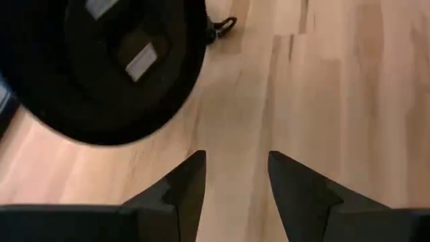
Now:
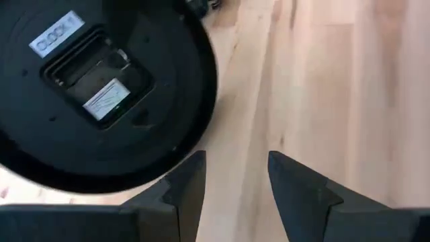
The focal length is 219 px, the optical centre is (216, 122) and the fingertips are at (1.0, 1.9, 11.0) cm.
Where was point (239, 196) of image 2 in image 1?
[249, 197]
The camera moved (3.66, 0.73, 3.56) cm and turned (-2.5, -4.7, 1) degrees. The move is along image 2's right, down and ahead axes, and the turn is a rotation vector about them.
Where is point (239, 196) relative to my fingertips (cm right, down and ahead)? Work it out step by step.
Match in image 1: (249, 197)
Lens distortion: small
Without the rotation = (249, 197) rotated by (2.5, 4.7, -1) degrees = (268, 187)
Parallax in x = 268 − 239 = 29 px
Pixels from centre = 268 − 216 = 52 px
Depth = (focal length × move right − pixels from centre × move ahead) ÷ parallax = (219 × 3.66 − 52 × 3.56) ÷ 29 = (801.54 − 185.12) ÷ 29 = 616.42 ÷ 29 = 21.3 cm
Right of the camera = (x − centre x) × depth ÷ focal length = (239 − 216) × 21.3 ÷ 219 = 2.2 cm
Down from the camera = (y − centre y) × depth ÷ focal length = (196 − 122) × 21.3 ÷ 219 = 7.2 cm
Offset = (right, down, depth) − fingertips = (2.2, 7.2, 21.3) − (1.0, 1.9, 11.0) = (1.2, 5.3, 10.3) cm
Between the fingers? no
